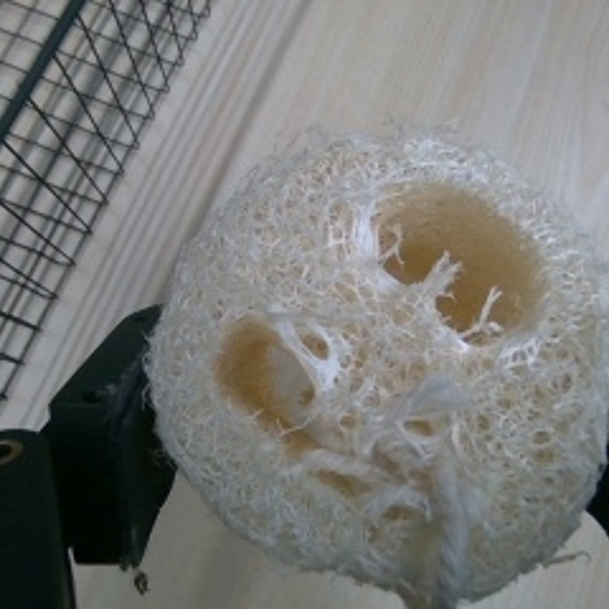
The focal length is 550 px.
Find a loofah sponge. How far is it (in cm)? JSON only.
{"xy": [384, 361], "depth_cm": 6.6}
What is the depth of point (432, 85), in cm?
23.2
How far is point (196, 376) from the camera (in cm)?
6.9
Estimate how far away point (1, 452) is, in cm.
6.6
